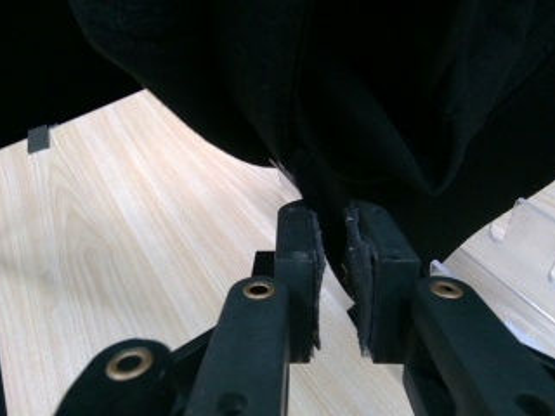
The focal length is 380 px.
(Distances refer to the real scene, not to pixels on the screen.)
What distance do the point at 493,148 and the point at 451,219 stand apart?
0.037m

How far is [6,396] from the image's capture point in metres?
0.231

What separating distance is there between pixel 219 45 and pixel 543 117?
0.149 m

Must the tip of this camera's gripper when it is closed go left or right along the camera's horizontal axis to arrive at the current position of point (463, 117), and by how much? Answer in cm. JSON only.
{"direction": "right", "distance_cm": 3.3}

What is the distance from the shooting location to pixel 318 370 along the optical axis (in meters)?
0.216

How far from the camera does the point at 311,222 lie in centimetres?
9.0

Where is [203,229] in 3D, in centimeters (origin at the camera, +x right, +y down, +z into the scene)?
(-5.7, 1.7, 30.0)

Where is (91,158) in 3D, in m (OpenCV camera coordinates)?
(-0.184, -0.049, 0.382)

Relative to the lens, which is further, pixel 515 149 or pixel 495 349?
pixel 515 149

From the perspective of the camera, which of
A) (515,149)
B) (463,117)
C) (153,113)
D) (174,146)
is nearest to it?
(463,117)

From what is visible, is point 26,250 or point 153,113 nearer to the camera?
point 26,250

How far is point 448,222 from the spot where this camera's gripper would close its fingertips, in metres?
0.091

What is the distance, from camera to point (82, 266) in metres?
0.292

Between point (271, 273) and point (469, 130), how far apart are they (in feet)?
0.212

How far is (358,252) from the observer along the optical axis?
83 millimetres

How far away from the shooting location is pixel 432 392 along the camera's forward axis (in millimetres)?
65

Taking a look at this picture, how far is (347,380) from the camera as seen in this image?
0.687 ft

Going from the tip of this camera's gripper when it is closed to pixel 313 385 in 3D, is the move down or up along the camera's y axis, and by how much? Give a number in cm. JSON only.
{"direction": "down", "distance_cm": 9.3}

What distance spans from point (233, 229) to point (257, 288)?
227 millimetres

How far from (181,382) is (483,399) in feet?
0.144

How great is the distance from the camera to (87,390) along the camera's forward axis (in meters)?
0.052

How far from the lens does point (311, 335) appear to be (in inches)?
3.04

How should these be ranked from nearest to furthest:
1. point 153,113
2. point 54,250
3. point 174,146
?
point 54,250
point 174,146
point 153,113

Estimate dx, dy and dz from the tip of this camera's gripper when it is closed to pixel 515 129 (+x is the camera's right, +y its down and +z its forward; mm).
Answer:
(89, -41, 45)

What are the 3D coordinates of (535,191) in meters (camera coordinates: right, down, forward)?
(0.131, -0.008, 0.184)

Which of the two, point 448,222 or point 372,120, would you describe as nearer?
point 372,120

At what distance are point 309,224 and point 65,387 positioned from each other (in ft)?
0.726
